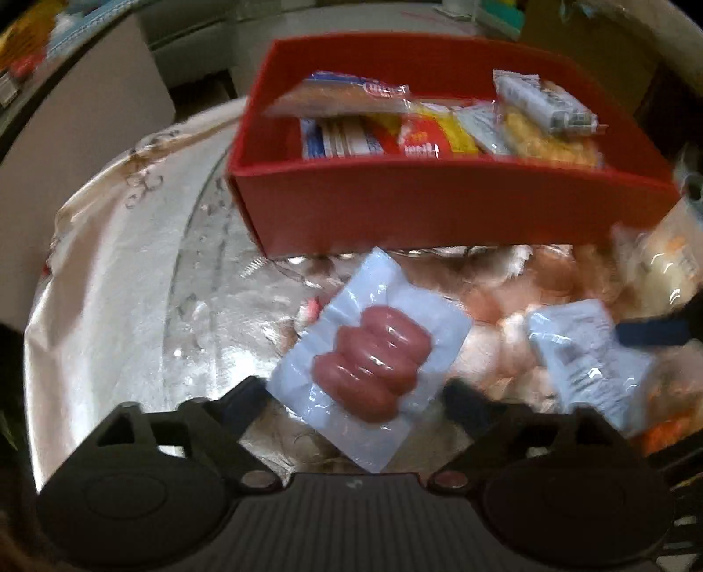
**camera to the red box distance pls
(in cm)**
In camera coordinates, the red box has a depth of 15.2 cm.

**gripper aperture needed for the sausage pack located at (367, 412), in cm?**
For the sausage pack located at (367, 412), the width is 6.6 cm.

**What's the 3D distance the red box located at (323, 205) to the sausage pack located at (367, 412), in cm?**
In the real scene, the red box located at (323, 205) and the sausage pack located at (367, 412) are separated by 9.7 cm, point to point.

